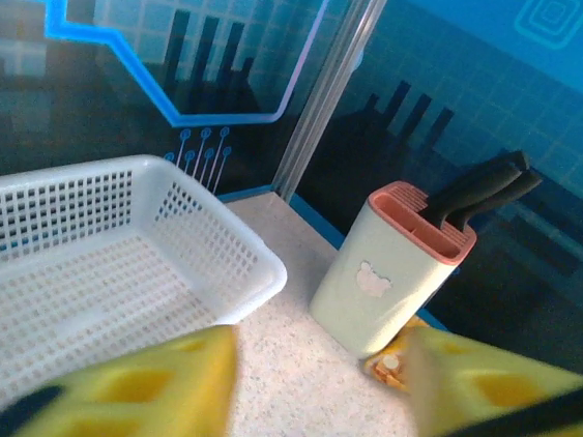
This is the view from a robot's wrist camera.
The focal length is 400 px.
On a centred gripper, which side is a bumper pad against the white basket at (113, 258) least needed, left or right? right
After mirroring the image left-to-right, is the knife block at (394, 260) on the right or left side? left
